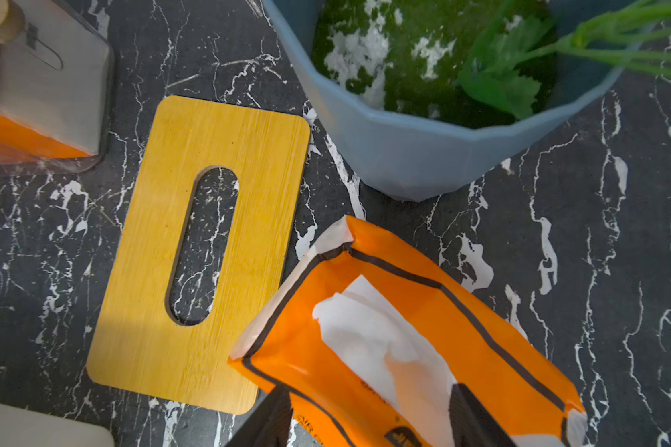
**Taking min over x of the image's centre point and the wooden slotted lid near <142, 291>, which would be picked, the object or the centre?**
the object

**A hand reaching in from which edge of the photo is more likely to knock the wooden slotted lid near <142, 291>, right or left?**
left

